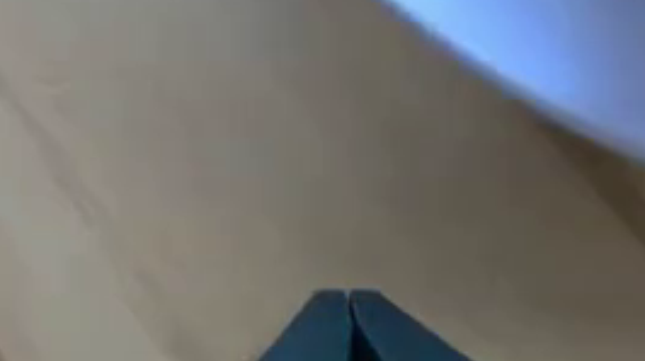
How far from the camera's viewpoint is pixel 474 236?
150 millimetres

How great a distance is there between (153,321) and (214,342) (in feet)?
0.05

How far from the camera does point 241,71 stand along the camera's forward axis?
16.1 centimetres

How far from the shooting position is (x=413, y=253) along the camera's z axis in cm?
15.4

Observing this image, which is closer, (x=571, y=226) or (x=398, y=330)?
(x=398, y=330)

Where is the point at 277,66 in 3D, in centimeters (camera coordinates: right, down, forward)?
(-0.9, -2.3, 15.9)

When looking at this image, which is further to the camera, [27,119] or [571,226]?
[27,119]

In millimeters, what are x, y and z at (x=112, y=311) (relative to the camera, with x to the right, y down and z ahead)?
(-47, 29, 173)

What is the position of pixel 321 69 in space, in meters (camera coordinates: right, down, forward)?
(-0.001, -0.022, 0.157)

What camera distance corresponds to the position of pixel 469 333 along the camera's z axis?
152 millimetres

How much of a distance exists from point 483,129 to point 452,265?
0.03 meters

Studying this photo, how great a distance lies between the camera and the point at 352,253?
157 millimetres

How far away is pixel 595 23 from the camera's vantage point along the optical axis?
0.436ft

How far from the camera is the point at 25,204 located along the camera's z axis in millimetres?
178

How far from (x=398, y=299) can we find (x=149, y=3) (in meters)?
0.08

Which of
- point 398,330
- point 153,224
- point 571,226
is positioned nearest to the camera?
point 398,330

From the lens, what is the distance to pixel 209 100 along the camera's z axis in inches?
6.45

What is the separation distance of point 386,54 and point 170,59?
0.152ft

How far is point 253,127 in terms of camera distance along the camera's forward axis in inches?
6.36

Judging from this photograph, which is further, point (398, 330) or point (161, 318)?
point (161, 318)

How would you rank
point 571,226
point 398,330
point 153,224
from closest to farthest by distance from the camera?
point 398,330 < point 571,226 < point 153,224

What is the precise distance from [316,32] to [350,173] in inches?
1.13
